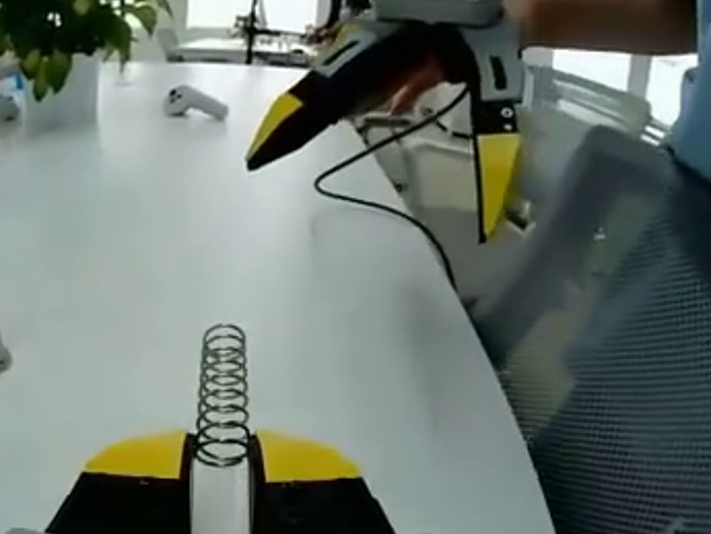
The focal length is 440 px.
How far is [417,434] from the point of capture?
21.5 centimetres

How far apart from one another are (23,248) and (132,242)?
0.09 m

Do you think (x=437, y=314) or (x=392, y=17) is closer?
(x=392, y=17)

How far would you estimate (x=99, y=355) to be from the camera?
208 millimetres

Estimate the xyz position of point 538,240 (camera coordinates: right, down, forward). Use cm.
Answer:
(13.3, -1.6, 29.3)

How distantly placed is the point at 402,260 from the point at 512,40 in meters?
0.21

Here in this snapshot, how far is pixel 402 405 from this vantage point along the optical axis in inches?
9.07

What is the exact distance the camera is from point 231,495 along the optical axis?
0.16 meters

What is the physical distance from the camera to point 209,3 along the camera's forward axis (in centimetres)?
440.4

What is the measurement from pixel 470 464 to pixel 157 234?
0.961ft

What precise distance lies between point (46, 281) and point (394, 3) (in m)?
0.30

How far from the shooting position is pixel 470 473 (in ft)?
0.65

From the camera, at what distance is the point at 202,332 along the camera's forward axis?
24.7 centimetres

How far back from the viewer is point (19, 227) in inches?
11.75

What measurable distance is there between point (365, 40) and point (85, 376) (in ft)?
0.82

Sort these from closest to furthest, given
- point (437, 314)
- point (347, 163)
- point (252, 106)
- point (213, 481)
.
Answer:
point (213, 481) → point (437, 314) → point (347, 163) → point (252, 106)

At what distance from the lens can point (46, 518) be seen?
4.79 inches

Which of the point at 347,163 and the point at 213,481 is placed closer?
the point at 213,481

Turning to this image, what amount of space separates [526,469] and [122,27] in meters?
0.81

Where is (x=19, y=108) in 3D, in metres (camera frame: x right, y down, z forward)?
(-0.689, -0.337, 0.669)

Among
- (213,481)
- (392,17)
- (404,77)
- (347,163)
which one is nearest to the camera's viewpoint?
(213,481)

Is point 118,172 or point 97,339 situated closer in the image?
point 97,339

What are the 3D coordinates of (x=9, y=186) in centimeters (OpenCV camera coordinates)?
(-37.5, -8.6, 36.2)
